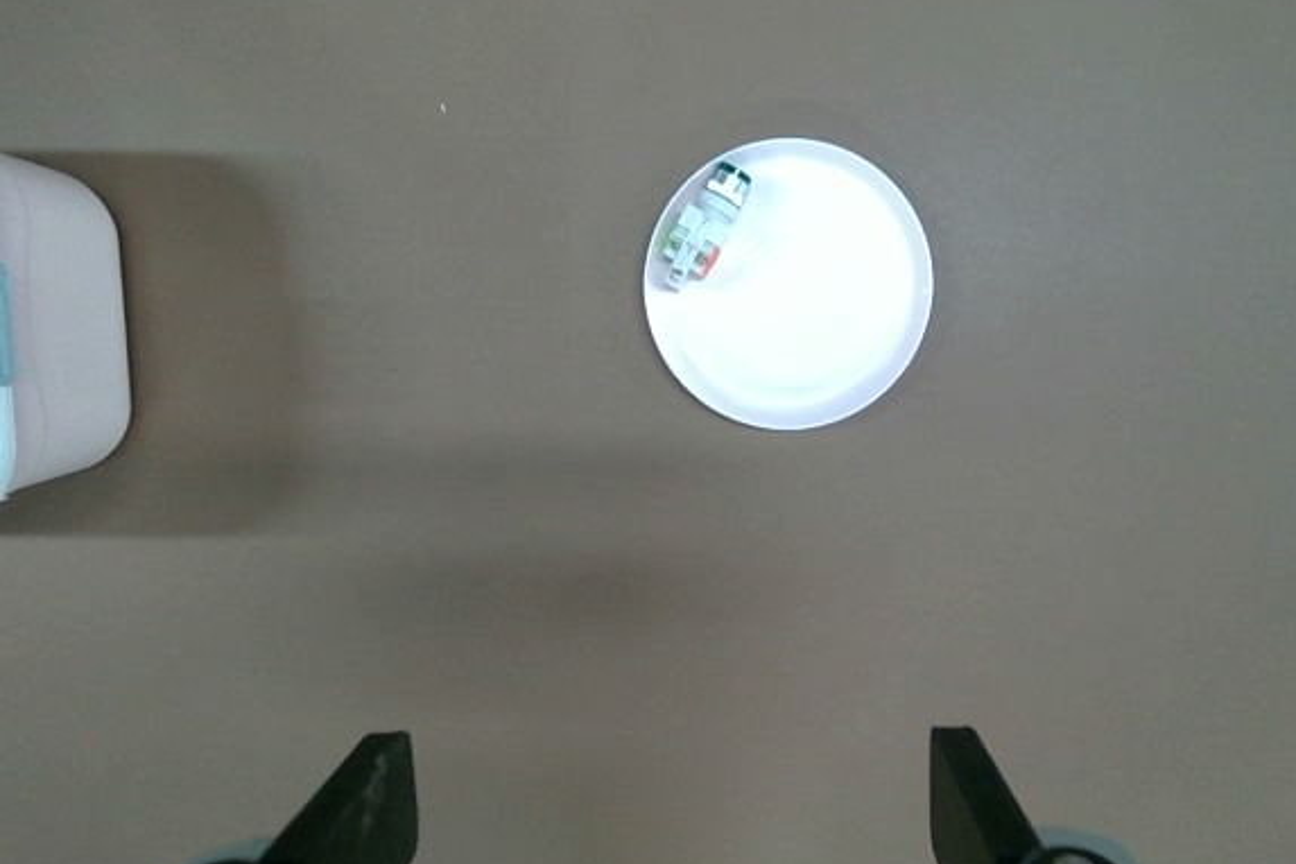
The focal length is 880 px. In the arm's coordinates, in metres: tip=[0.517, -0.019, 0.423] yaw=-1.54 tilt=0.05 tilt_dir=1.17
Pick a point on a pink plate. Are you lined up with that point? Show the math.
Pink plate: pixel (826, 322)
Spot straight below the gripper: (733, 453)
Offset right in the image: about 0.063 m
Offset up in the image: about 0.086 m
Image right, in the arm's axes = (cos(yaw), sin(yaw)) = (cos(-1.54), sin(-1.54)) = (0.031, -1.000)
Image up, in the arm's axes = (-sin(yaw), cos(yaw)) = (1.000, 0.031)
Move = offset right * image right + offset up * image up = 0.063 * (0.031, -1.000) + 0.086 * (1.000, 0.031) = (0.088, -0.060) m
Goal = tip + move = (0.517, -0.019) + (0.088, -0.060) = (0.605, -0.079) m
Distance to move = sqrt(0.088^2 + (-0.060)^2) = 0.107 m
Lined up (within 0.02 m)? 0.107 >= 0.02, so no
